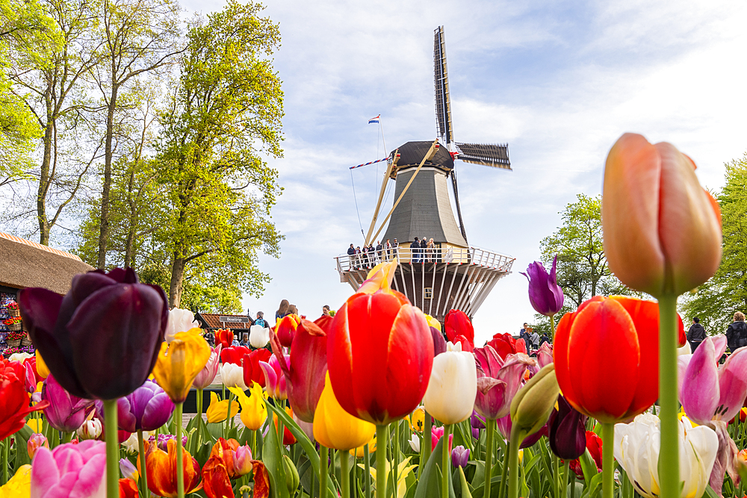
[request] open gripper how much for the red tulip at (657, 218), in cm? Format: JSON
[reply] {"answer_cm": 5.1}
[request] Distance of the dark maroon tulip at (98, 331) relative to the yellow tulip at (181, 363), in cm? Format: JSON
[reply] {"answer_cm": 26.4}
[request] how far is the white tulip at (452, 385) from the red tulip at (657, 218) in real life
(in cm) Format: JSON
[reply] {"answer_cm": 26.8}
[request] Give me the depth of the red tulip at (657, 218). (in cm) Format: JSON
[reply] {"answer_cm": 32.6}
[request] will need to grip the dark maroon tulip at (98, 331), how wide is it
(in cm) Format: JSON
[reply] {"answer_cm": 6.8}
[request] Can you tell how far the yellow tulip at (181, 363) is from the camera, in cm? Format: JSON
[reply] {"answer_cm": 61.9}
